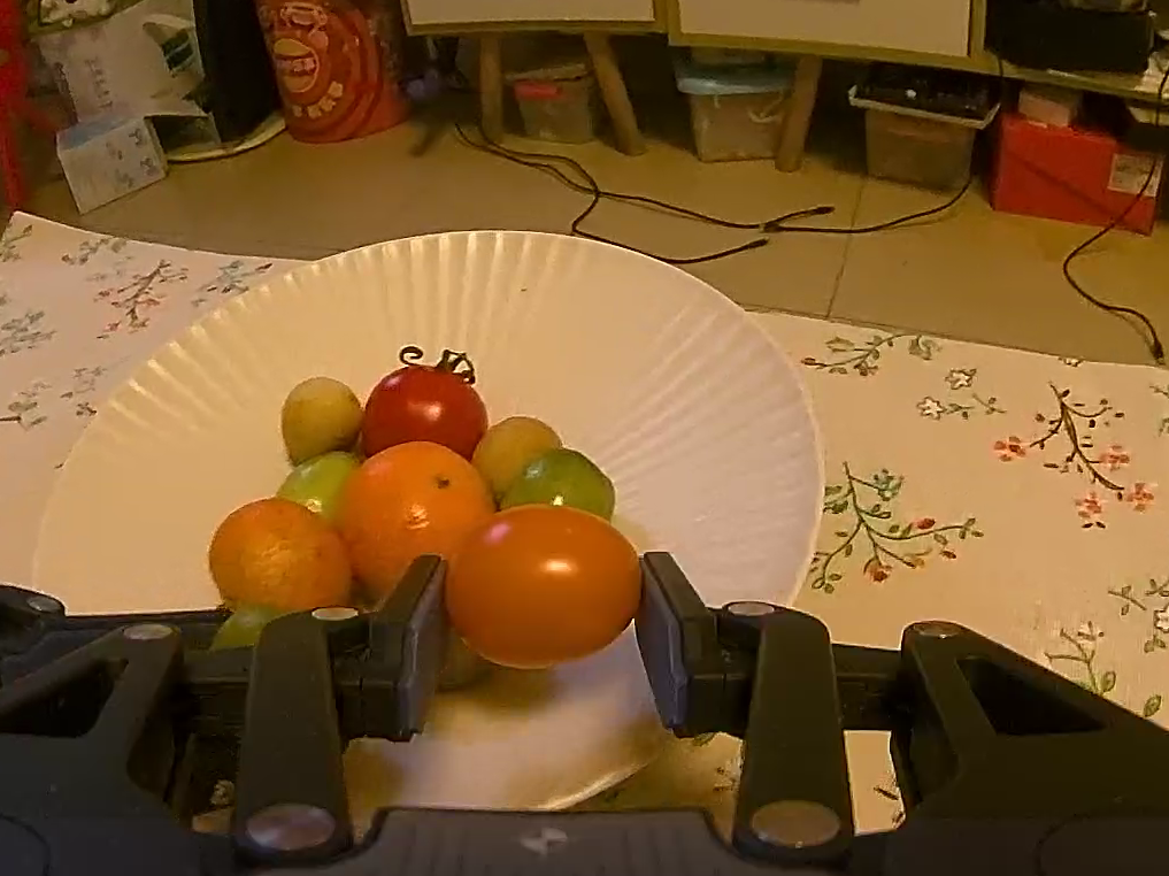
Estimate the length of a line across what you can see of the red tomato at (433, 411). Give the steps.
Actual size ≈ 3.4 cm
Opposite edges: (364, 409), (486, 413)
Size in pixels = √((486 - 364)² + (413 - 409)²) = 122 px
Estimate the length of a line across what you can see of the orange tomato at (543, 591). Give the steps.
Actual size ≈ 2.7 cm
Opposite edges: (543, 505), (543, 666)
Size in pixels = 666 - 505 = 161 px
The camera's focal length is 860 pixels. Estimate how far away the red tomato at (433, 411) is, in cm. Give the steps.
Depth = focal length · actual size / size in pixels = 860 · 3.4 / 122 = 24.0 cm
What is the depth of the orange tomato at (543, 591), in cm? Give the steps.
Depth = focal length · actual size / size in pixels = 860 · 2.7 / 161 = 14.4 cm
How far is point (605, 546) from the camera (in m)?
0.138
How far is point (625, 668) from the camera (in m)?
0.176
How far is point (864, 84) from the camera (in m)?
0.951
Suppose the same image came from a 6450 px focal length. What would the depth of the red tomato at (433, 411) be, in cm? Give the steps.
Depth = focal length · actual size / size in pixels = 6450 · 3.4 / 122 = 179.8 cm
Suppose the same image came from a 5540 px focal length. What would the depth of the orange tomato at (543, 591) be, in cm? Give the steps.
Depth = focal length · actual size / size in pixels = 5540 · 2.7 / 161 = 92.9 cm
